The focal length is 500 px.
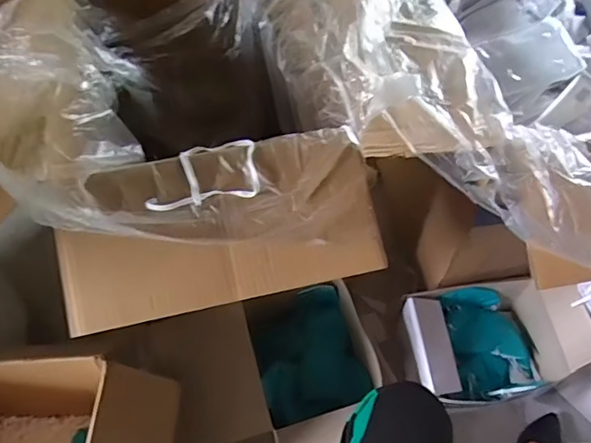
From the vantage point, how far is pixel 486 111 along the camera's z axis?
67.1 centimetres

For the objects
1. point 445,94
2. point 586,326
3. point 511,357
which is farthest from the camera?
point 511,357

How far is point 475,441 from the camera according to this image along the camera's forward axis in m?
0.974

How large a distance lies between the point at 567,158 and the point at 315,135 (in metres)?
0.323

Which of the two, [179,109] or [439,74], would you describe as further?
[179,109]

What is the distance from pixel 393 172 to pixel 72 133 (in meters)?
0.839

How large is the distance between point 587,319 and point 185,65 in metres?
0.899

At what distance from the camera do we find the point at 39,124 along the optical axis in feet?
2.300

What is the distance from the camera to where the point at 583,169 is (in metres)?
0.597

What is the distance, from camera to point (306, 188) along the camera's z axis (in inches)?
25.54

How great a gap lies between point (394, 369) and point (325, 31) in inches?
28.20

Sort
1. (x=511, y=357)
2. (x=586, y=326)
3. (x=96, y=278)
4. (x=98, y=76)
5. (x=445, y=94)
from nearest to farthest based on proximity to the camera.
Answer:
(x=96, y=278)
(x=445, y=94)
(x=98, y=76)
(x=586, y=326)
(x=511, y=357)

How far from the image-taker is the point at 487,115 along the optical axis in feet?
2.191

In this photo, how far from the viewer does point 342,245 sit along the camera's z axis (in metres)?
0.644

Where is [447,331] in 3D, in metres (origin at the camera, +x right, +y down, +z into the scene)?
(0.304, 0.219, 0.983)

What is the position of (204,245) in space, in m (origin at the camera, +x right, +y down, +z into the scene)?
(-0.111, 0.029, 0.629)

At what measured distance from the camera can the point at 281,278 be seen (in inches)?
25.25

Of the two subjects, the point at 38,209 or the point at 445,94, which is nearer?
the point at 38,209

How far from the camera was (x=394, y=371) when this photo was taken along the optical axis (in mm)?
1092

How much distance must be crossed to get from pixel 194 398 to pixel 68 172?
50.7 centimetres

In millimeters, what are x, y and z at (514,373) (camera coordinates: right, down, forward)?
(440, 305, 980)

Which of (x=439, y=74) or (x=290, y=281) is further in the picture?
(x=439, y=74)

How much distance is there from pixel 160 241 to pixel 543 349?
0.789 meters
